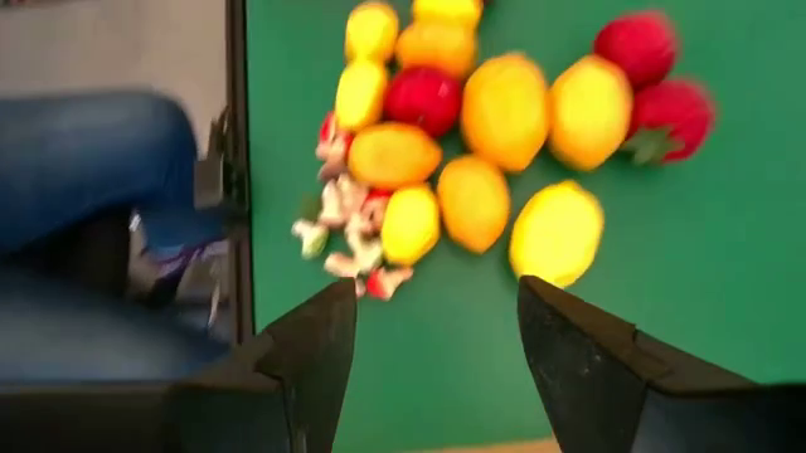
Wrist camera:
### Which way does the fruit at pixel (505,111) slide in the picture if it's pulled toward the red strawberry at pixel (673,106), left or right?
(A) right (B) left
(A) right

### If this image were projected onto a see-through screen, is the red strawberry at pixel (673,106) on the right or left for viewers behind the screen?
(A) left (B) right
(A) left

